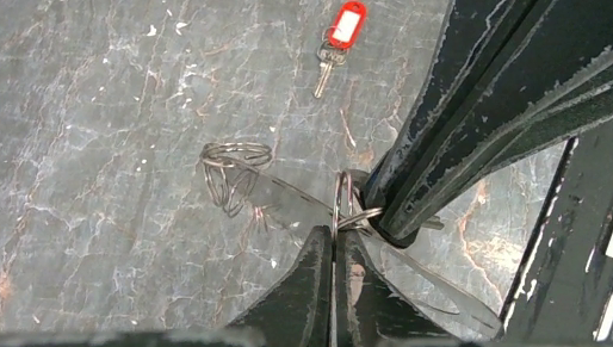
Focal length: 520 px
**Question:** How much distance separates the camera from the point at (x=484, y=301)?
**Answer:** 35.6 cm.

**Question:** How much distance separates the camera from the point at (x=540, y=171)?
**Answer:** 38.1 cm.

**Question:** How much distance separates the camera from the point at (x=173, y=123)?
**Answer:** 42.0 cm.

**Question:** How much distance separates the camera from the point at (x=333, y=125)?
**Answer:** 40.8 cm.

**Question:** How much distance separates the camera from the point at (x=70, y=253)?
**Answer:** 39.5 cm.

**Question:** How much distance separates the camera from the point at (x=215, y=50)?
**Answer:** 43.8 cm.

